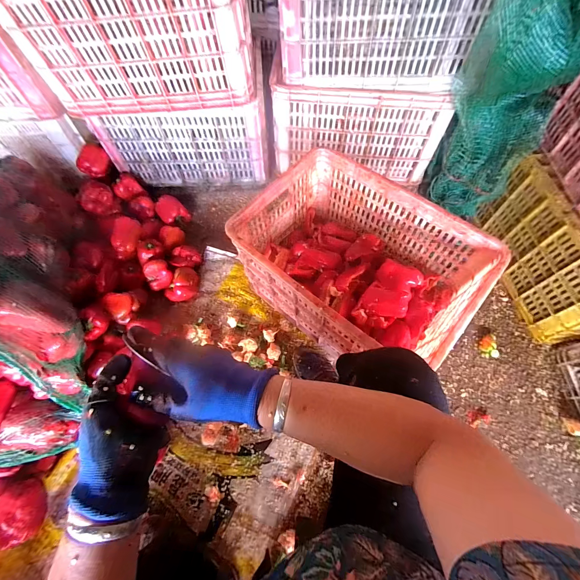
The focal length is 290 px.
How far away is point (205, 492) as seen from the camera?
66.6 centimetres

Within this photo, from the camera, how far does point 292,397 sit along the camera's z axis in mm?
306

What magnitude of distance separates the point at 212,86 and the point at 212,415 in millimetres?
757

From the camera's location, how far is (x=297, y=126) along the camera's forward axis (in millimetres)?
863

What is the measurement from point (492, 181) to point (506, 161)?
0.184ft

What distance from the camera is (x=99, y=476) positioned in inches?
10.59

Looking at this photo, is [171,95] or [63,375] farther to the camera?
[171,95]

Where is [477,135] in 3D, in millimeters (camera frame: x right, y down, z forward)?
(517, -425, 800)

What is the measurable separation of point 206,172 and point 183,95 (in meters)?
0.261

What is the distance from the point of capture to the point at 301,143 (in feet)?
2.975

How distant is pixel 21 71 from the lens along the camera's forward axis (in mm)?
692

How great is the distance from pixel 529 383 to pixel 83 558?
95.1cm

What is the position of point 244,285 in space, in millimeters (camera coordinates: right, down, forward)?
(-142, -13, 905)

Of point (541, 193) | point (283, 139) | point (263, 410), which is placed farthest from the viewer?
point (283, 139)

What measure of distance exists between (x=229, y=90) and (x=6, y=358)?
0.741 m

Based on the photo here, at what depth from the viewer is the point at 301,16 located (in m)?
0.650

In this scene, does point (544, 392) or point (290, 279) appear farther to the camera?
point (544, 392)

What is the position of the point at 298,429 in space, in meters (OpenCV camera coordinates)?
(0.009, 0.145, 0.301)

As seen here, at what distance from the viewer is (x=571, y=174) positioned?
667 mm

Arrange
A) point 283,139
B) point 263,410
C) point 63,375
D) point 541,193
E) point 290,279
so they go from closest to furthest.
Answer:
point 263,410, point 290,279, point 63,375, point 541,193, point 283,139

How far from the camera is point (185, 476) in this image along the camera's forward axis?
693 millimetres

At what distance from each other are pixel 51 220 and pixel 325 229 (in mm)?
721

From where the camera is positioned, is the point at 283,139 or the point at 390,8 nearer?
the point at 390,8
